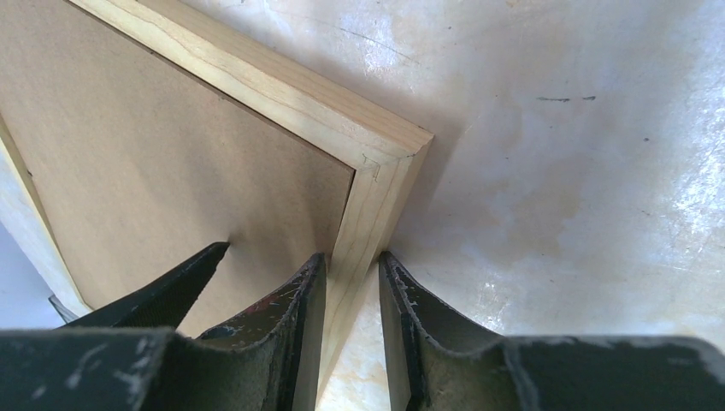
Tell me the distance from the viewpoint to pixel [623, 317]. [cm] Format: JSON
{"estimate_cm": 10.8}
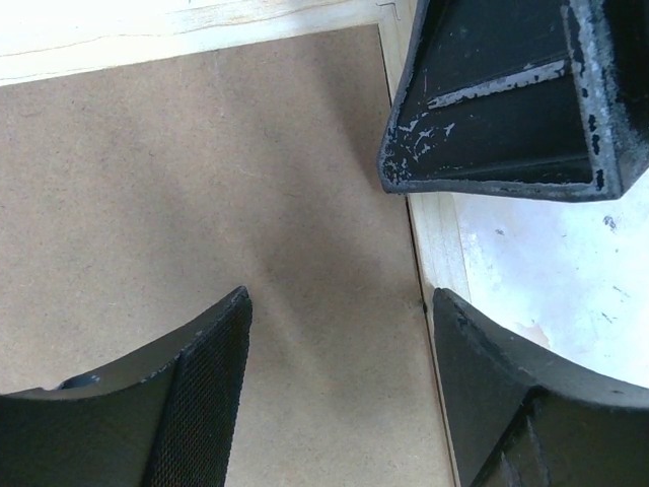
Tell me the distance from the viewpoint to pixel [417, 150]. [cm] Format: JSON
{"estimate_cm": 12.4}
